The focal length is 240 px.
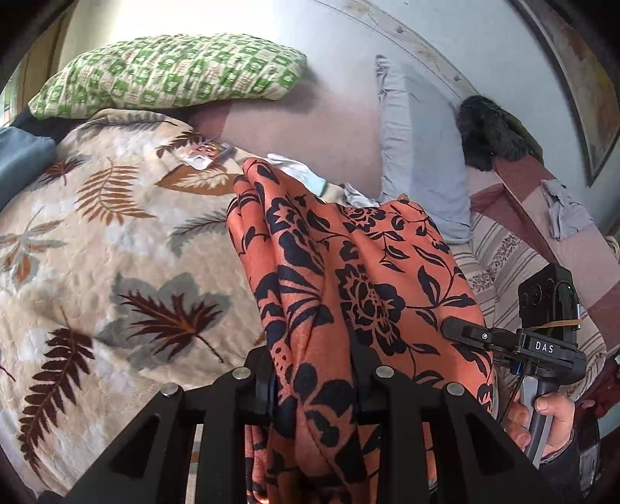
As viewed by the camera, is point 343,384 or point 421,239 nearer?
point 343,384

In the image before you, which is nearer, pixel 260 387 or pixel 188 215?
pixel 260 387

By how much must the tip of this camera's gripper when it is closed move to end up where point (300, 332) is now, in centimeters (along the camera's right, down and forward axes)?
(-0.3, -1.0, -4.3)

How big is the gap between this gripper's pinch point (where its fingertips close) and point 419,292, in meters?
0.106

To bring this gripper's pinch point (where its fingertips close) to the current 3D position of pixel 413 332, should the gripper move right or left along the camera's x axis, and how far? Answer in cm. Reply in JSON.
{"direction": "right", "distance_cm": 7.6}

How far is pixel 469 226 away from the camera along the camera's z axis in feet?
2.169

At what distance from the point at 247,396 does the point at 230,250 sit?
0.937 feet

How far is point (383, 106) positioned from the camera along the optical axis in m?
0.556

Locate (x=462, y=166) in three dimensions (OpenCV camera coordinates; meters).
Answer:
(0.530, -0.346, 0.644)

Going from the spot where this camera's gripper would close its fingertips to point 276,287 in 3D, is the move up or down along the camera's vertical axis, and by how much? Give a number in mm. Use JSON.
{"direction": "up", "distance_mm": 26}

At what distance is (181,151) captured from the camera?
40.2cm

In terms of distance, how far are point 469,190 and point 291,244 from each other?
874mm

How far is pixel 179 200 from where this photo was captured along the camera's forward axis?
0.337 meters

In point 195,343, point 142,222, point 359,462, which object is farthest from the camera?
point 142,222

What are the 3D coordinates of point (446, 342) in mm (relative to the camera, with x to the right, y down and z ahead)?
(104, 57, 152)

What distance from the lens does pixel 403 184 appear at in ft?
1.708

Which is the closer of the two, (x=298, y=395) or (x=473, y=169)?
(x=298, y=395)

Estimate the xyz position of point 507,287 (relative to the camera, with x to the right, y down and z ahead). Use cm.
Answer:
(61.3, 6.3, 54.8)

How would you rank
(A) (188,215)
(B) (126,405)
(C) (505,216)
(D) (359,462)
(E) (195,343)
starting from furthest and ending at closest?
(C) (505,216), (A) (188,215), (E) (195,343), (B) (126,405), (D) (359,462)

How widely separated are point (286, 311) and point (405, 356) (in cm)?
9.5

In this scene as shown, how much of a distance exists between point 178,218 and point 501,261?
0.875 metres

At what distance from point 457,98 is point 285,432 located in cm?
107.9

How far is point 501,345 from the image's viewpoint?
0.394 feet

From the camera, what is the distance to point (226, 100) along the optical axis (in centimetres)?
43.4

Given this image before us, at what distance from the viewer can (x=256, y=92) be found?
405mm

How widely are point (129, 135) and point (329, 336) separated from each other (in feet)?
1.819

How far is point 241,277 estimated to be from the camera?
31.6 centimetres
